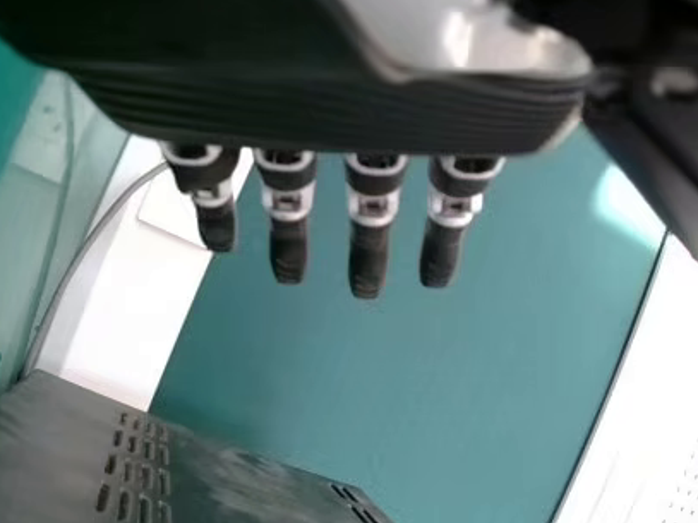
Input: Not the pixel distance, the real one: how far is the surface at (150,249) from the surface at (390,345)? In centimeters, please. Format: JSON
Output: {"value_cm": 26.0}
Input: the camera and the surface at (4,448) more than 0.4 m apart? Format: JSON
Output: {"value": false}
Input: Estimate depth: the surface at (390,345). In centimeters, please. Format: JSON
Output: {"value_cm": 66.7}
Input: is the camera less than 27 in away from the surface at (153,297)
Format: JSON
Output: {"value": true}
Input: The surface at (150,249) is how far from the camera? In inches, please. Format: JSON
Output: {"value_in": 21.1}
